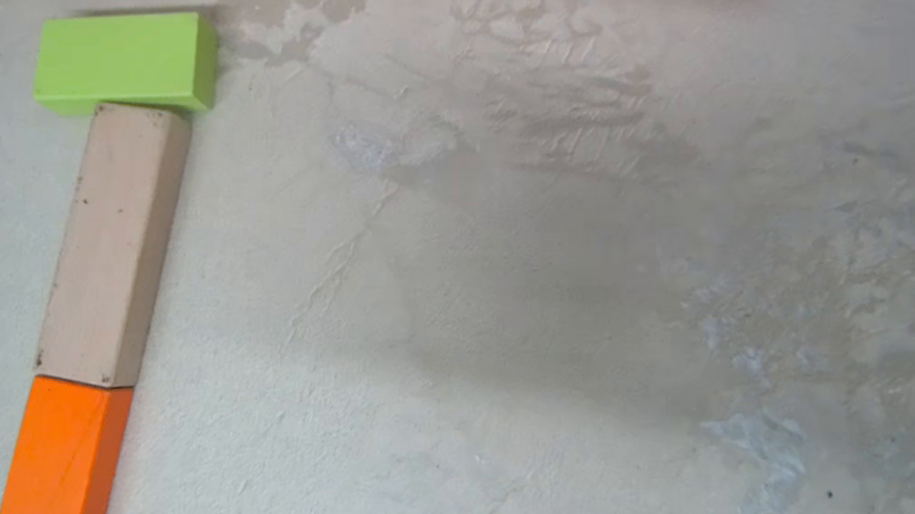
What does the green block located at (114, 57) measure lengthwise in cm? 6.5
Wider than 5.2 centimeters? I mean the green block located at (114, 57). No
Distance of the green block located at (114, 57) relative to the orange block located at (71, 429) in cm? 12.1
